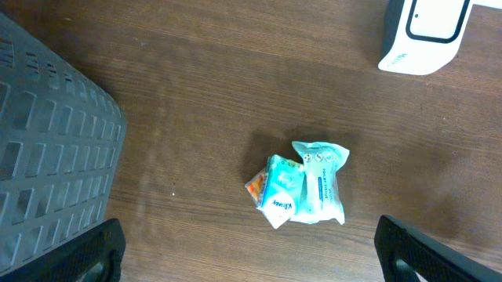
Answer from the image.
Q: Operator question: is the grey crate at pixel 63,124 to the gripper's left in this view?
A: yes
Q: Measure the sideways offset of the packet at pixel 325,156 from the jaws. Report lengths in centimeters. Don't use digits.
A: ten centimetres right
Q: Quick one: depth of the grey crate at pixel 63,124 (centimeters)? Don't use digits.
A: twenty-three centimetres
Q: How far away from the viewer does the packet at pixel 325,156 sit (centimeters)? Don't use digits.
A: thirty-five centimetres
